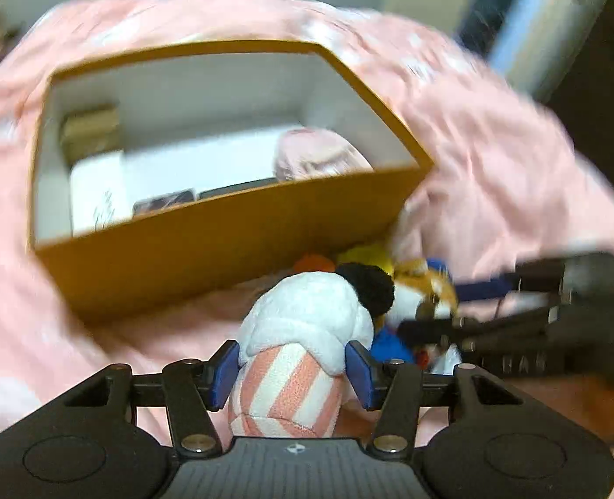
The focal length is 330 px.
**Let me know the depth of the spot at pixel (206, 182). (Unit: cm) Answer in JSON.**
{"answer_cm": 32}

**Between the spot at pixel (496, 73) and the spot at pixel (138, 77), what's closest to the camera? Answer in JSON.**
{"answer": "spot at pixel (138, 77)"}

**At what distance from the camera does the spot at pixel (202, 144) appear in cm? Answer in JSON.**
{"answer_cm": 34}

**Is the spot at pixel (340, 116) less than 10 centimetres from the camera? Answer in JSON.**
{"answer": false}

